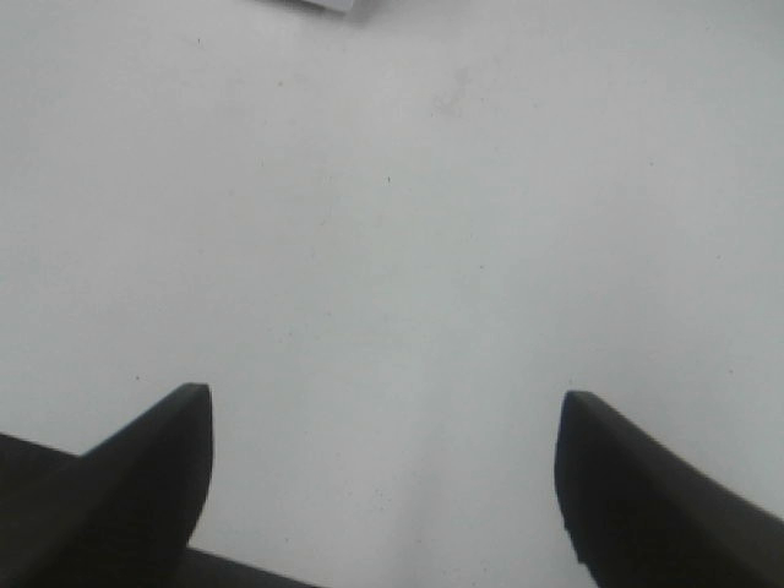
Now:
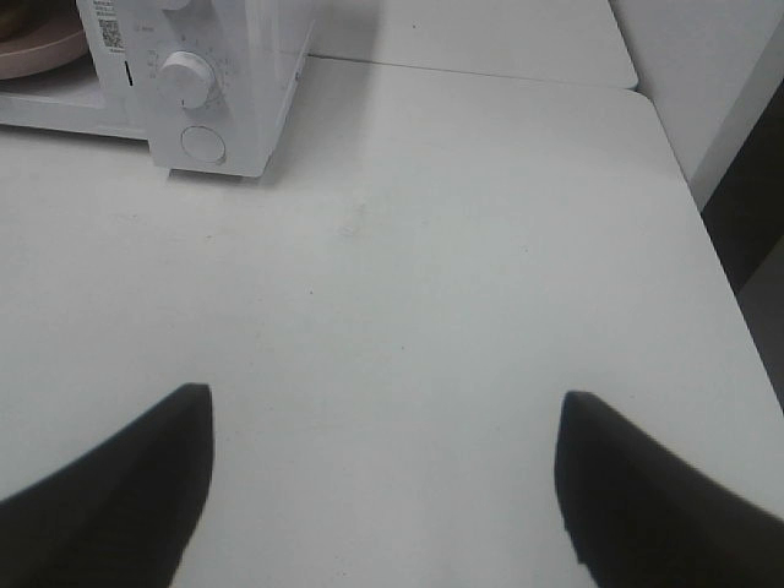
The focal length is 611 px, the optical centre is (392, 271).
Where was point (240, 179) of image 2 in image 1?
[323, 10]
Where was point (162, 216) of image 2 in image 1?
[228, 45]
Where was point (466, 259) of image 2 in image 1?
[577, 164]
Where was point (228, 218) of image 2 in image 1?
[305, 61]
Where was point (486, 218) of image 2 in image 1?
[614, 112]
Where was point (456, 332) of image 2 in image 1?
[547, 259]
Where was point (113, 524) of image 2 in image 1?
on the gripper
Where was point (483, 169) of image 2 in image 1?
[623, 40]
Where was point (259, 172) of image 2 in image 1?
[348, 5]
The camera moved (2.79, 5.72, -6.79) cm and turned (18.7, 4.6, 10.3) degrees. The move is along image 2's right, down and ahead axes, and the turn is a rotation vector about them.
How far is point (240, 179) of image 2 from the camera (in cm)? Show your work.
In image 1: (323, 10)
Lens distortion: small
Corrected for the turn = (323, 10) rotated by (-18.7, -4.6, -10.3) degrees = (254, 240)
Shift in y = 240 - 179 = 61 px
Pixels from centre = 240 - 271 = -31 px
Depth = (focal length * move down - pixels from centre * move ahead) / shift = (611 * 5.72 - (-31) * (-6.79)) / 61 = (3494.92 - 210.49) / 61 = 3284.43 / 61 = 53.8 cm
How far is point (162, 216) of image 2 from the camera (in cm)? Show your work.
In image 1: (228, 45)
Lens distortion: small
Corrected for the turn = (228, 45) rotated by (-18.7, -4.6, -10.3) degrees = (165, 286)
Shift in y = 286 - 216 = 70 px
Pixels from centre = 286 - 271 = 15 px
Depth = (focal length * move down - pixels from centre * move ahead) / shift = (611 * 5.72 - 15 * (-6.79)) / 70 = (3494.92 - (-101.85)) / 70 = 3596.77 / 70 = 51.4 cm
